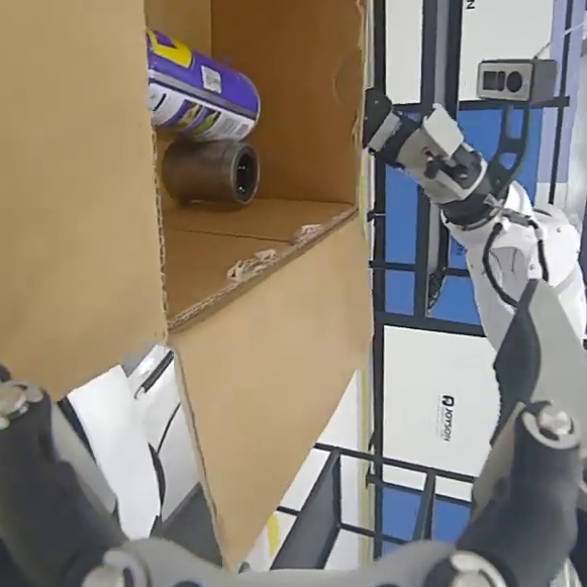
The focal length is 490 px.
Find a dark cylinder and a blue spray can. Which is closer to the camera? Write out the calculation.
Dark cylinder: pixel (209, 176), depth ≈ 40.9 cm
Blue spray can: pixel (196, 85), depth ≈ 34.3 cm
Depths: 34.3 < 40.9
Closer to the camera: blue spray can
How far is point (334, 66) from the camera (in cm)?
42.3
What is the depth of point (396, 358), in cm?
358.5
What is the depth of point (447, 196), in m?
0.438
